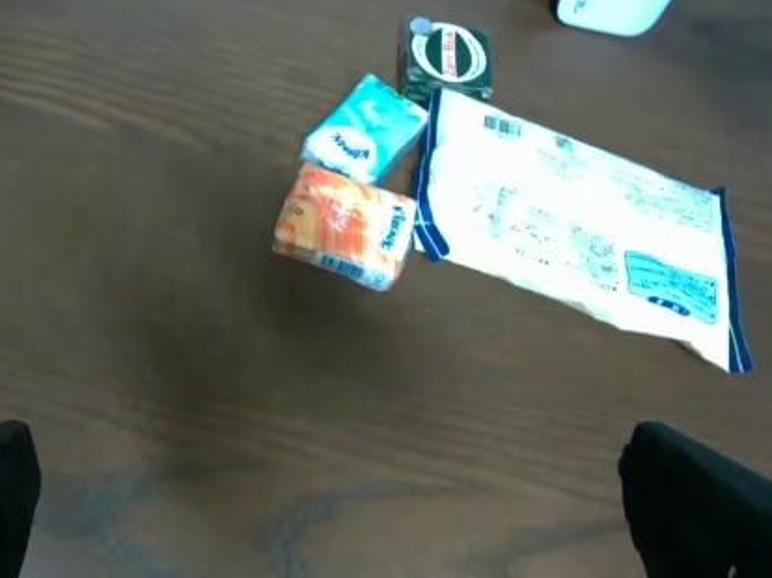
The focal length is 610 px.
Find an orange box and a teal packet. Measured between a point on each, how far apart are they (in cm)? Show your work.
Orange box: at (344, 226), depth ≈ 34.5 cm
Teal packet: at (360, 140), depth ≈ 37.0 cm
Gap in the image plane ≈ 5.4 cm
Depth gap = 37.0 − 34.5 = 2.5 cm
Total distance = √(gap in the image plane² + depth gap²) = √(5.4² + 2.5²) = 6.0 cm
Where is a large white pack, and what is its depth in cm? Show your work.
Pixel: (551, 215)
Edges: (420, 167), (735, 284)
Size in pixels = √((735 − 420)² + (284 − 167)²) = 336 px
True size ≈ 20.7 cm
Distance from the camera = focal length × true size ÷ size in pixels = 610 × 20.7 ÷ 336 = 37.6 cm
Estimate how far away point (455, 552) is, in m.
0.304
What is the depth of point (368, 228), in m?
0.346
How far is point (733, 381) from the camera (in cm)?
38.1
